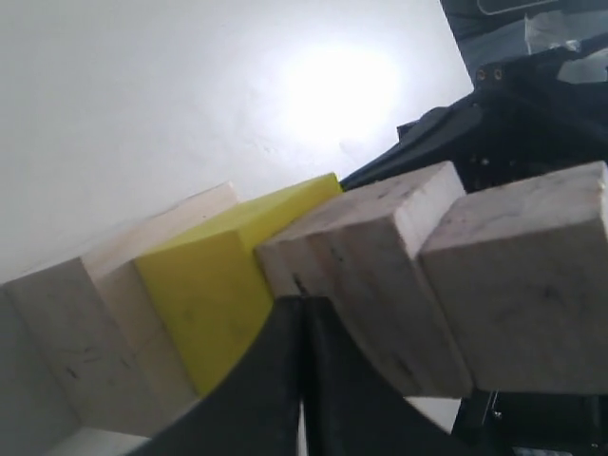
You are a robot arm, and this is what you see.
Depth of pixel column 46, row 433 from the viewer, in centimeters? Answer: 21.1 cm, roughly.
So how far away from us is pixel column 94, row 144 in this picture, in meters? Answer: Approximately 0.258 m.
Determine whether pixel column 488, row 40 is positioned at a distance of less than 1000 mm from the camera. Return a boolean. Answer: False
